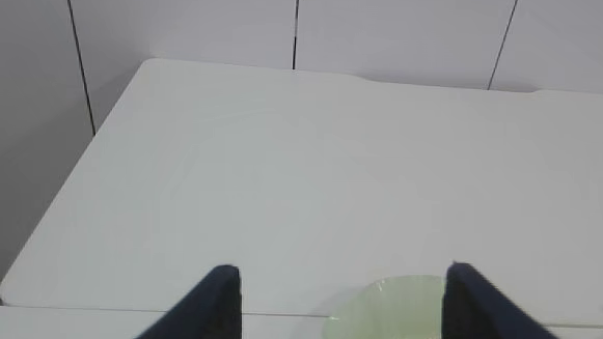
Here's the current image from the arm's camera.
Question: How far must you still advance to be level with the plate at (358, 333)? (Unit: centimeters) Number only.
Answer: 28.0

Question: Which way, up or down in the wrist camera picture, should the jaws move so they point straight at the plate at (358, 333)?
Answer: down

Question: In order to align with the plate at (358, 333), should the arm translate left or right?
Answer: right

